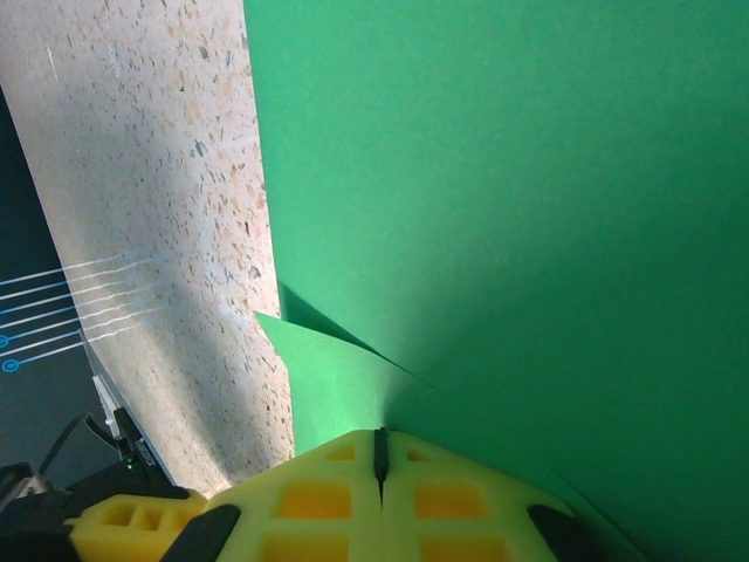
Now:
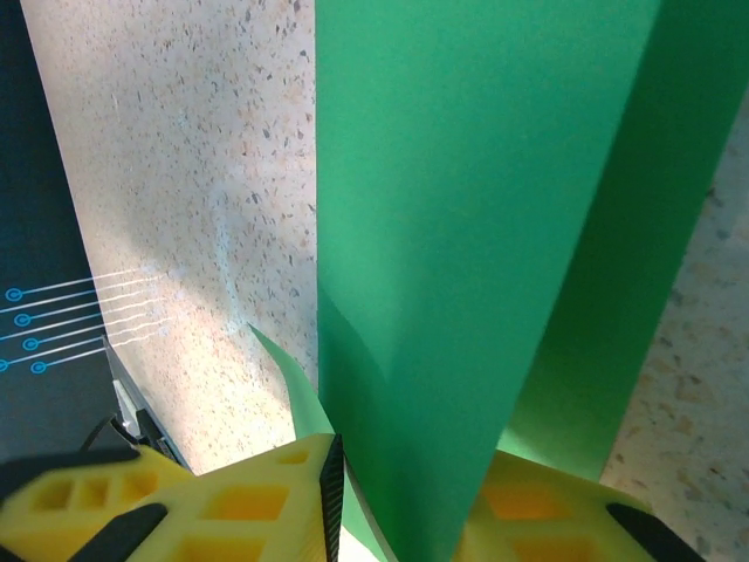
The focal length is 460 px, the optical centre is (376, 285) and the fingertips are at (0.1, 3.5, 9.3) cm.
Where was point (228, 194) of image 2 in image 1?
[171, 150]
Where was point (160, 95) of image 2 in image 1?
[88, 32]
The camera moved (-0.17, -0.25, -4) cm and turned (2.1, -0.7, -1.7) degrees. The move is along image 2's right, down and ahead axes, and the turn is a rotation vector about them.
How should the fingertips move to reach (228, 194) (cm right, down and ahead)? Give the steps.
Match in image 1: (171, 150)
Lens distortion: small
Without the rotation = (171, 150) rotated by (-2.1, 0.7, 1.7) degrees = (184, 163)
Shift in x = 184 - 228 = -44 px
Pixels from centre = 184 - 376 = -192 px
Depth = (focal length × move right - pixels from centre × move ahead) / shift = (460 × (-0.17) - (-192) × (-4)) / (-44) = (-78.2 - 768) / (-44) = -846.2 / (-44) = 19.2 cm
Right of the camera = (x - centre x) × depth / focal length = (228 - 376) × 19.2 / 460 = -6.2 cm
Down from the camera = (y - centre y) × depth / focal length = (194 - 285) × 19.2 / 460 = -3.8 cm
Offset = (right, down, depth) - fingertips = (-6.2, -3.8, 19.2) - (0.1, 3.5, 9.3) = (-6.3, -7.3, 9.9) cm
Between the fingers? no
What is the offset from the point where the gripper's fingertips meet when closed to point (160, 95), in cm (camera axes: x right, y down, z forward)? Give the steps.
Match in image 1: (88, 32)
Lens distortion: small
Without the rotation = (88, 32) rotated by (-2.1, 0.7, 1.7) degrees = (108, 47)
Shift in x = 108 - 160 = -52 px
Pixels from centre = 108 - 376 = -268 px
Depth = (focal length × move right - pixels from centre × move ahead) / shift = (460 × (-0.17) - (-268) × (-4)) / (-52) = (-78.2 - 1072) / (-52) = -1150.2 / (-52) = 22.1 cm
Right of the camera ≈ -10.5 cm
Down from the camera ≈ -9.3 cm
Offset = (right, down, depth) - fingertips = (-10.5, -9.3, 22.1) - (0.1, 3.5, 9.3) = (-10.6, -12.8, 12.8) cm
Between the fingers? no
